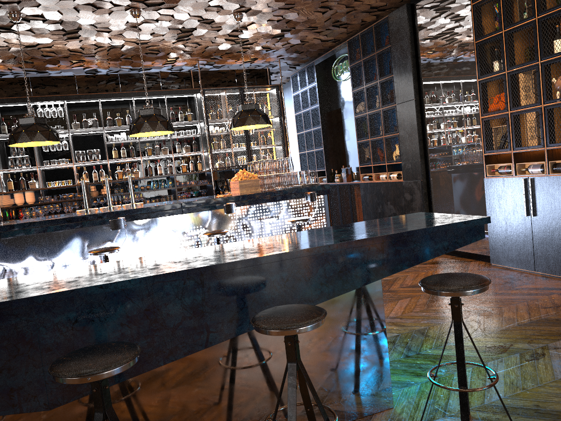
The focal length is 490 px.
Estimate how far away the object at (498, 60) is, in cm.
557.5
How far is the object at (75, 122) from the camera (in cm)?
845.0
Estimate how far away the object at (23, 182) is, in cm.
817.6
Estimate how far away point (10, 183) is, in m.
8.097
